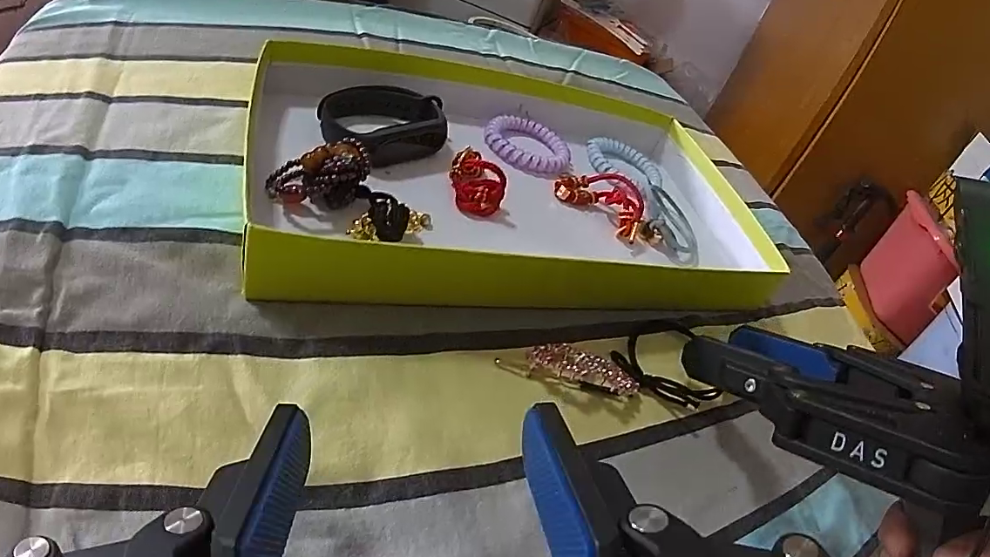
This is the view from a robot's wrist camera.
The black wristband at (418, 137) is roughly 6 centimetres across.
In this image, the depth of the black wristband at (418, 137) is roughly 25 centimetres.
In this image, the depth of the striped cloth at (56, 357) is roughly 14 centimetres.
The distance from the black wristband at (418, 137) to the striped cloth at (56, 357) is 19 centimetres.
